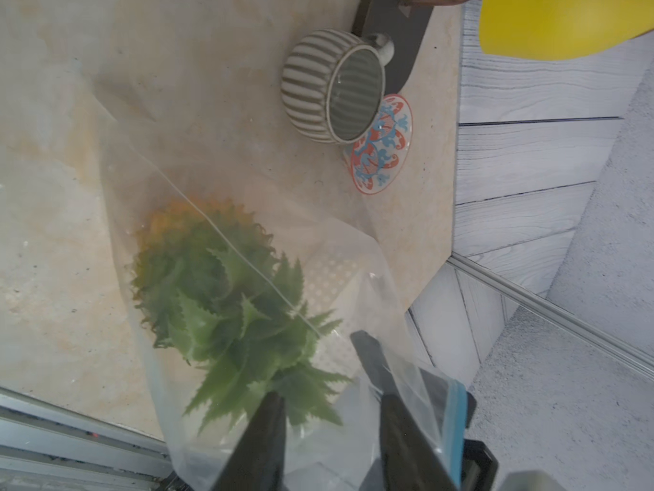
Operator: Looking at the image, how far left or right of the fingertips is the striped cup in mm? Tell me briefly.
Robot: Close to 24 mm right.
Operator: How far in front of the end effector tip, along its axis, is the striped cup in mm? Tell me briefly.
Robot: 290 mm along the approach axis.
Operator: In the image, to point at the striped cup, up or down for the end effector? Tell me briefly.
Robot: Looks like up.
